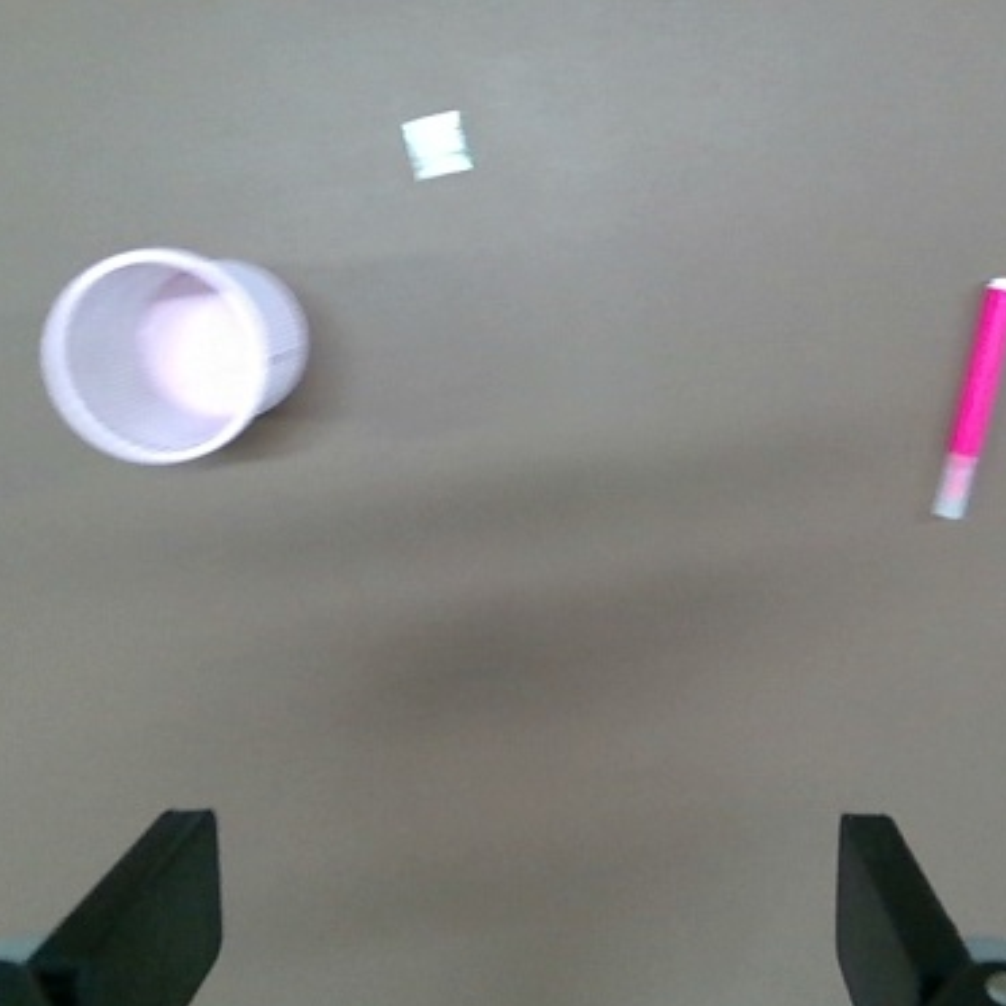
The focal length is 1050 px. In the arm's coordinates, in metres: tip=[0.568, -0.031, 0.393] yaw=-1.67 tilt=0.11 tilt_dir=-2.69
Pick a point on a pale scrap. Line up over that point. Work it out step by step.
Pale scrap: at (436, 144)
Spot straight below the gripper: (534, 425)
Offset right in the image ~ -0.043 m
Offset up in the image ~ 0.143 m
Image right, in the arm's axes = (cos(yaw), sin(yaw)) = (cos(-1.67), sin(-1.67)) = (-0.099, -0.995)
Image up, in the arm's axes = (-sin(yaw), cos(yaw)) = (0.995, -0.099)
Move = offset right * image right + offset up * image up = -0.043 * (-0.099, -0.995) + 0.143 * (0.995, -0.099) = (0.147, 0.029) m
Target = tip + move = (0.568, -0.031) + (0.147, 0.029) = (0.715, -0.002) m
Length of the move = sqrt(0.147**2 + 0.029**2) = 0.150 m
Lined up to begin with (within 0.02 m)? 0.150 >= 0.02, so no
